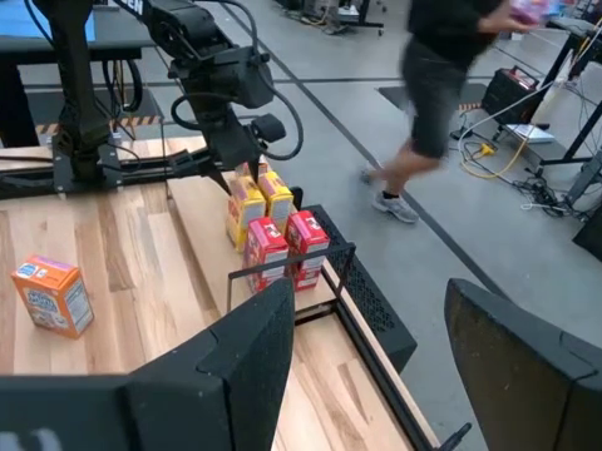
Looking through the camera, point column 597, row 34 is about 237 cm away.
A string stretched from the person at column 442, row 87 to point column 439, row 236 would measure 94 cm.
Seen from the camera, the person at column 442, row 87 lies at a depth of 166 cm.
Along the camera's viewing axis, point column 35, row 162 is 92 cm out.
Point column 439, row 236 has a depth from the camera of 231 cm.
Out of point column 78, row 233 and point column 306, row 103, closest to the camera is point column 78, row 233.
Point column 358, row 189 has a depth from the camera of 253 cm.
